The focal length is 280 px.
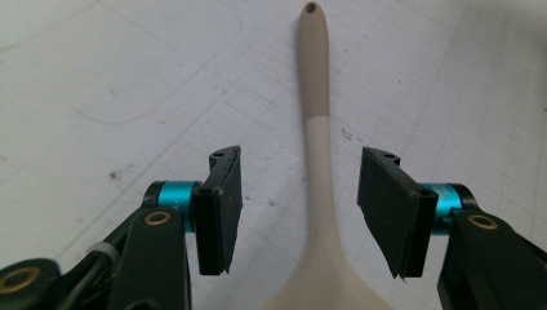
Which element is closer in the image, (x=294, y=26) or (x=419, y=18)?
(x=294, y=26)

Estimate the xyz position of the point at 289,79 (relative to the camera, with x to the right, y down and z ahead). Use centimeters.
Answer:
(1.3, -5.5, 20.6)

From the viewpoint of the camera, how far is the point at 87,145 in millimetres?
157

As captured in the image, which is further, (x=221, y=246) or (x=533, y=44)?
(x=533, y=44)

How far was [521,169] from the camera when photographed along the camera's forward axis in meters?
0.204

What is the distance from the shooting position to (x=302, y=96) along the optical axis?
0.657 ft

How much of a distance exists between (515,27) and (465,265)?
1.167ft

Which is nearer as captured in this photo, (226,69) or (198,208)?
(198,208)

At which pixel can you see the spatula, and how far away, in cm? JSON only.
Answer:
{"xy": [316, 194], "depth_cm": 16.7}

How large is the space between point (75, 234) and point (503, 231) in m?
0.168

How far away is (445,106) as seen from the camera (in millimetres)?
221

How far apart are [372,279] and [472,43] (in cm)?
25.4

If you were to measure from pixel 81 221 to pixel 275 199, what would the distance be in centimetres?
10.0

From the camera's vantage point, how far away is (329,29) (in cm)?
24.1

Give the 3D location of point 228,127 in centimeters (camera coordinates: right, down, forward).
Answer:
(-2.8, -1.7, 17.8)

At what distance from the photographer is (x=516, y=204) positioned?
0.189 meters

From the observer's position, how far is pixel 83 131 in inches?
6.34

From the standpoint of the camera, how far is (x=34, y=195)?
14.1 centimetres
